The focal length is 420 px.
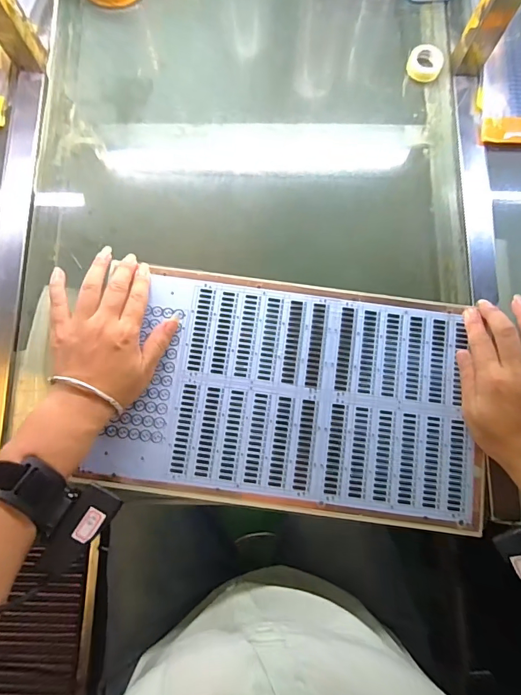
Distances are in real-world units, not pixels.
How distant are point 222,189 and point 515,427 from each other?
1.212ft

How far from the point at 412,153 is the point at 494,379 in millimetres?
265

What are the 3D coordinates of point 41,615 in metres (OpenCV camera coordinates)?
(-0.317, 0.388, 0.626)

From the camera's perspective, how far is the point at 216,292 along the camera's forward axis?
1.435 feet

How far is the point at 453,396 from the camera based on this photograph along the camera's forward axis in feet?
1.385

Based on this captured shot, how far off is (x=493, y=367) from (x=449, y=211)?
0.181m

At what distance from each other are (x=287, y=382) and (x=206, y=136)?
0.947 feet

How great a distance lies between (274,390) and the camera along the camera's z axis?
0.422 meters

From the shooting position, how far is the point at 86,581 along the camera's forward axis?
667 mm

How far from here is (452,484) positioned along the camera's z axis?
41.0cm

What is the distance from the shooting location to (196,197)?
45.7cm

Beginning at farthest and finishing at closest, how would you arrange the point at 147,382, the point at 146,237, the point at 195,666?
1. the point at 146,237
2. the point at 147,382
3. the point at 195,666

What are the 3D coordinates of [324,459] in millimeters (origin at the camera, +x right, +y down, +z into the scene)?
(62, 108, 412)

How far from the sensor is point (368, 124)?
0.474 metres

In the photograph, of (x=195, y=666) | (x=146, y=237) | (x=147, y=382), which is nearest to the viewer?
(x=195, y=666)

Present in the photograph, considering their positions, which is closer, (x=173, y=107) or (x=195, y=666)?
(x=195, y=666)

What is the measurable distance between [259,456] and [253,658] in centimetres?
17.5

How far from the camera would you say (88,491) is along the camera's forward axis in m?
0.356

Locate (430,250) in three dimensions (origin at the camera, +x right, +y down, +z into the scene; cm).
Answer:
(18.4, -10.5, 45.2)

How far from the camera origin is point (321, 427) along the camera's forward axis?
0.416 meters

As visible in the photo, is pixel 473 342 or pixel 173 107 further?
pixel 173 107

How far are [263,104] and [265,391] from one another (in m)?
0.327
